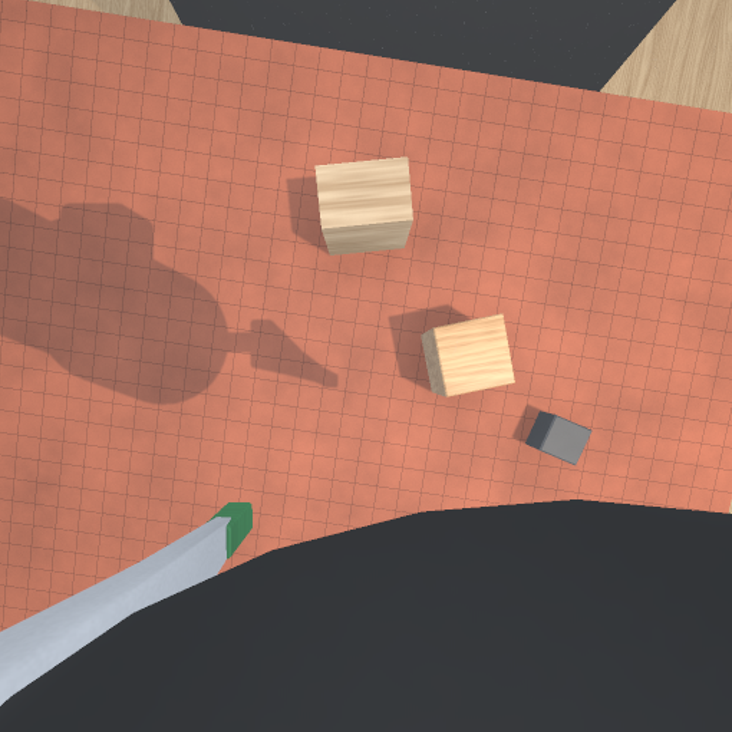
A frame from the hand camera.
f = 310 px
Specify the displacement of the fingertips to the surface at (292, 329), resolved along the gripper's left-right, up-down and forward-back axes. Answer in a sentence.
The fingertips need to go 6.9cm to the left, 8.5cm up and 14.5cm forward.
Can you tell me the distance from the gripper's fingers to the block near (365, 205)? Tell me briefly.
18.3cm from the fingertips.
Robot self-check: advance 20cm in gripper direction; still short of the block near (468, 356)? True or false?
false
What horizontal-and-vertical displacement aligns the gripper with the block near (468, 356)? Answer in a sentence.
Move 5.7cm to the right and 6.0cm up to align with the block near (468, 356).
